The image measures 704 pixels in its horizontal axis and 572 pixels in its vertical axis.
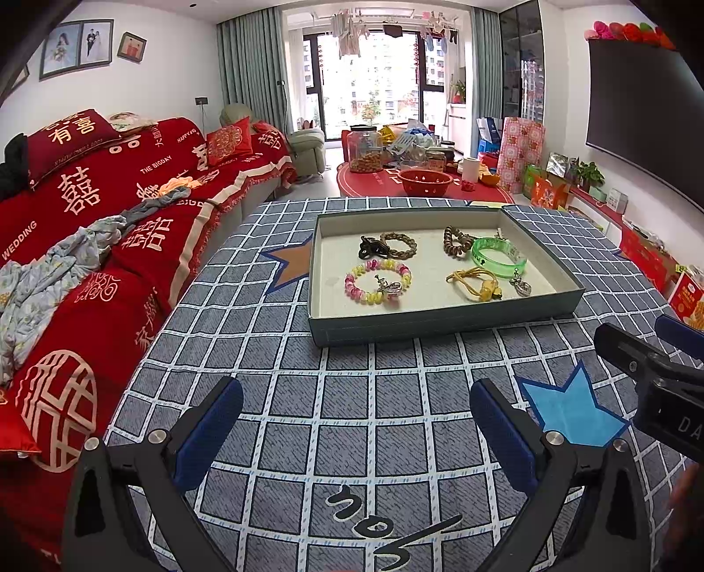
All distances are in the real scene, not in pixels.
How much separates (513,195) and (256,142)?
7.687ft

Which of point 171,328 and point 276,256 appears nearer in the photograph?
point 171,328

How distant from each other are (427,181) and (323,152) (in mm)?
1801

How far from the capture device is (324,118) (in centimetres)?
385.5

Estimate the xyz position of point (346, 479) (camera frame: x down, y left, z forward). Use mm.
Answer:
(113, 6, 146)

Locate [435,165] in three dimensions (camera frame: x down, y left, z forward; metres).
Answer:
(-0.597, -0.353, 1.056)

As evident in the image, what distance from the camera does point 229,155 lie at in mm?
1699

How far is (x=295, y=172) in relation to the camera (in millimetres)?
2207

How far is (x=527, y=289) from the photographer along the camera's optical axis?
0.264 m

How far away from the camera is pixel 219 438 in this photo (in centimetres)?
7.5

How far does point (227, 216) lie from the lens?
3.804 feet

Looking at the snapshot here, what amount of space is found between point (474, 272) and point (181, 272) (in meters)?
0.921

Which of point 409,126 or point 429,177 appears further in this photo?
point 409,126

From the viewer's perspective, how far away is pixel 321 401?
19.1cm

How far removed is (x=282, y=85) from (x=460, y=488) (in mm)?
3582

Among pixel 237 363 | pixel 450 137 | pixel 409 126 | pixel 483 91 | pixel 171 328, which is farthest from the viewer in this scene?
pixel 450 137

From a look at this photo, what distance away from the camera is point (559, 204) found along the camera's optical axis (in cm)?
169.0
